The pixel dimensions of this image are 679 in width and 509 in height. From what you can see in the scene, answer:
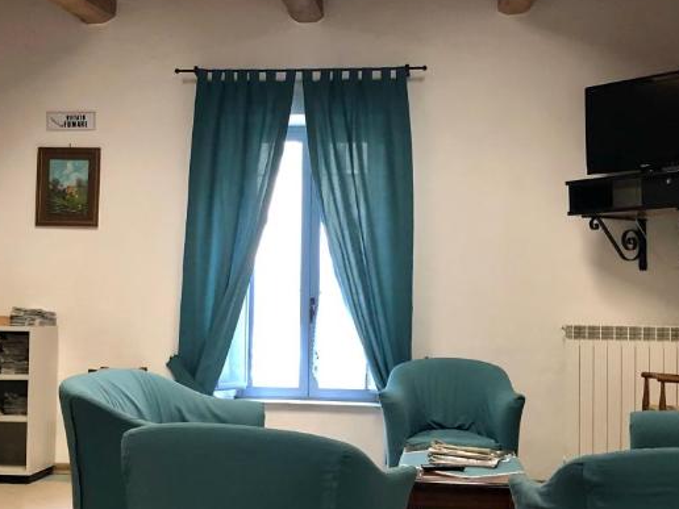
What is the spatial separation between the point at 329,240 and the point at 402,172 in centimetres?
61

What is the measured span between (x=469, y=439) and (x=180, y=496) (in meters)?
2.80

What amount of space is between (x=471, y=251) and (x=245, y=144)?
158 centimetres

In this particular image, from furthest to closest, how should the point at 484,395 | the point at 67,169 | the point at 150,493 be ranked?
1. the point at 67,169
2. the point at 484,395
3. the point at 150,493

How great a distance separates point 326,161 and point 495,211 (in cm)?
110

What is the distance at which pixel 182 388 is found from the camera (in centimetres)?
470

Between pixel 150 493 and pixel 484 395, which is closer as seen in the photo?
pixel 150 493

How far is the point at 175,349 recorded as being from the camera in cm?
636

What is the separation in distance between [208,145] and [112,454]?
116 inches

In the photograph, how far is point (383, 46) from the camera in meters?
6.33

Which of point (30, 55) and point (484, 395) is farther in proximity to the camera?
point (30, 55)

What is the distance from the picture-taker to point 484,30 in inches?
247

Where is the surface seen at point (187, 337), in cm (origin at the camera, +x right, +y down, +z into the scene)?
(-97, 53, 623)

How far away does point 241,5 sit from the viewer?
21.2 feet

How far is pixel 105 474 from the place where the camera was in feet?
12.3

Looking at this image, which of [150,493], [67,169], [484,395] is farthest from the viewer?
[67,169]

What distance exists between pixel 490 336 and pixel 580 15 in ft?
6.77

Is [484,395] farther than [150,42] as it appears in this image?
No

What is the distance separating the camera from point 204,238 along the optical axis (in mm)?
6274

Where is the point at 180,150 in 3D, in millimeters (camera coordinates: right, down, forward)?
(-1043, -682, 6412)

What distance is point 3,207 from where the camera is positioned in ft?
21.4

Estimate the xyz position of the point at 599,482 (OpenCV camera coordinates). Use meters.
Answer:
(0.60, 0.53, 2.31)

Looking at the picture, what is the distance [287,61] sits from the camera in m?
6.39
